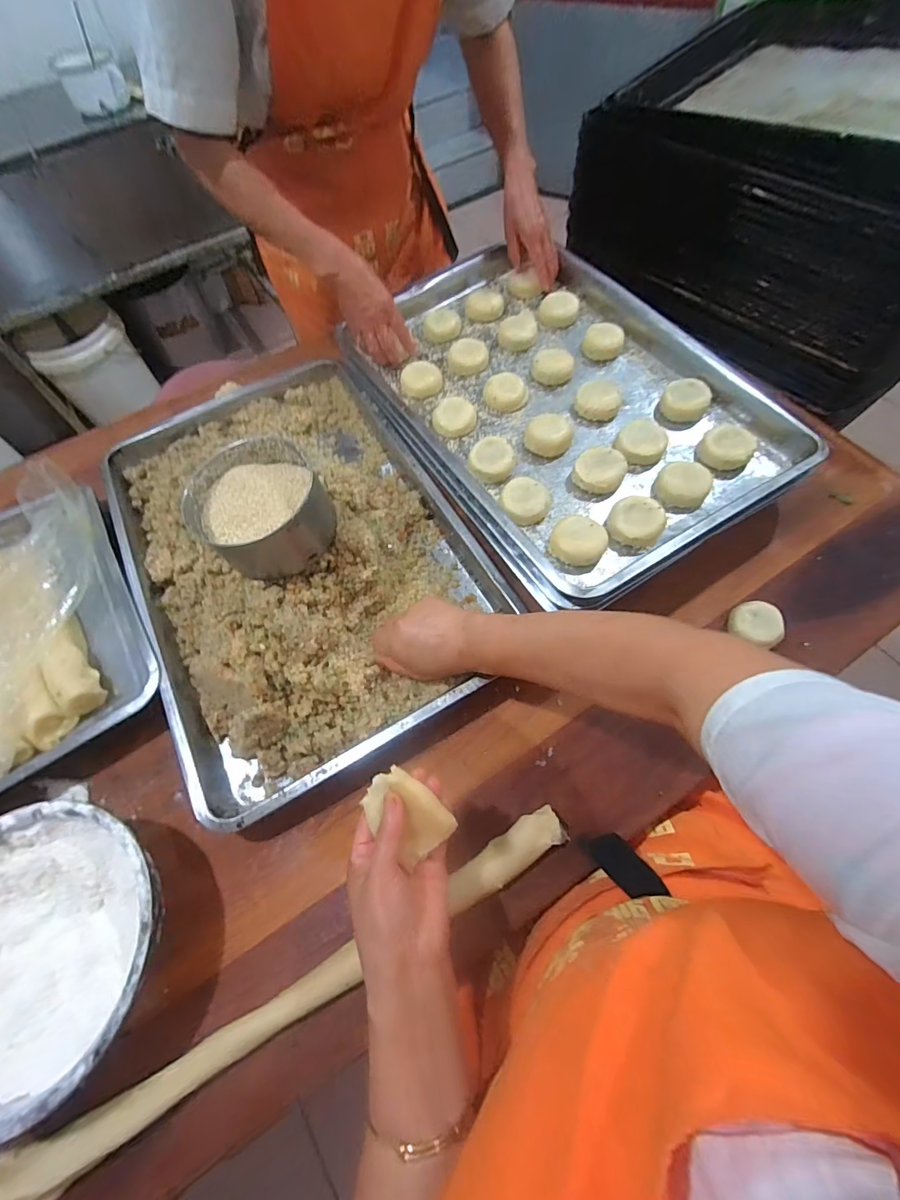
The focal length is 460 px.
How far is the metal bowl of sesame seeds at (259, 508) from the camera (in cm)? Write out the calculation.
Edges: (212, 456), (317, 561)
Actual size ≈ 16.5 cm
Size in the image = √((317 − 212)² + (561 − 456)²) = 148 px
Depth = focal length × actual size / size in the image = 460 × 16.5 / 148 = 51.3 cm
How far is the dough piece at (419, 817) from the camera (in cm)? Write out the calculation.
Edges: (373, 778), (441, 846)
Actual size ≈ 7.5 cm
Size in the image = √((441 − 373)² + (846 − 778)²) = 96 px
Depth = focal length × actual size / size in the image = 460 × 7.5 / 96 = 35.9 cm
